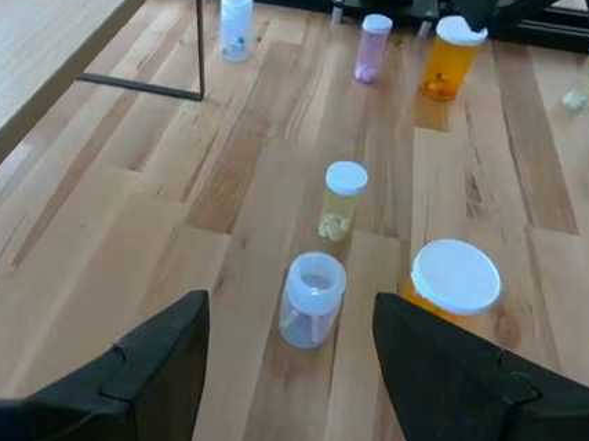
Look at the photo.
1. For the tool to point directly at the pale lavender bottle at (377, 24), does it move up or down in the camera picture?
up
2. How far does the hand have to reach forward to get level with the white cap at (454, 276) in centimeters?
12.0
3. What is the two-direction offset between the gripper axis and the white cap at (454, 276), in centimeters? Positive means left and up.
-9.4, -4.6
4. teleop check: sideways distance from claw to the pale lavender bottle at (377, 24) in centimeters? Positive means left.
-10.2
